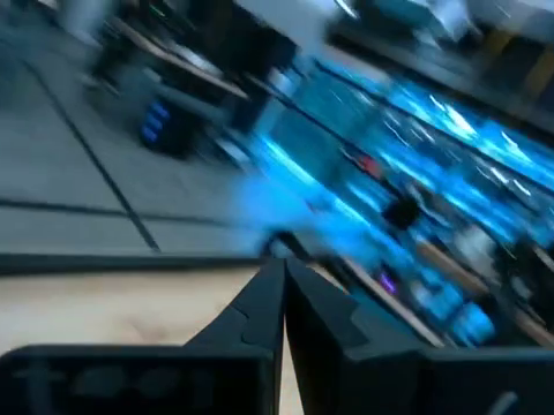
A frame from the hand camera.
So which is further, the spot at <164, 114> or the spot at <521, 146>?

The spot at <521, 146>.

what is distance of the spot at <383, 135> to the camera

Approx. 14.0 ft.

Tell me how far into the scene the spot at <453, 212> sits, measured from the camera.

Approx. 13.0 ft.

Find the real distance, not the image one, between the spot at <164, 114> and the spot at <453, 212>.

Approx. 9.9 ft.

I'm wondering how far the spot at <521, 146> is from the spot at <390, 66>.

Approx. 5.2 ft.

